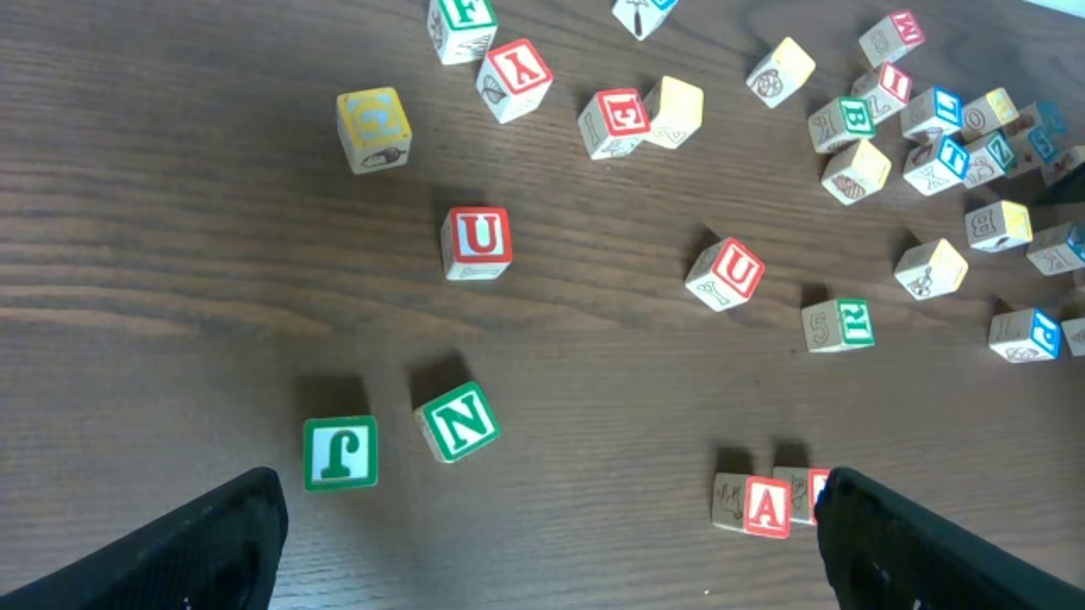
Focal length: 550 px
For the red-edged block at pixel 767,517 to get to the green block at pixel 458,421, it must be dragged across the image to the left.
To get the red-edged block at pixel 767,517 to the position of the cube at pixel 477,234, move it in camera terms 15.6cm left, 15.2cm up and 1.9cm back.
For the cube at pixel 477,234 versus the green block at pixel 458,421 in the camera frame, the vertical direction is up.
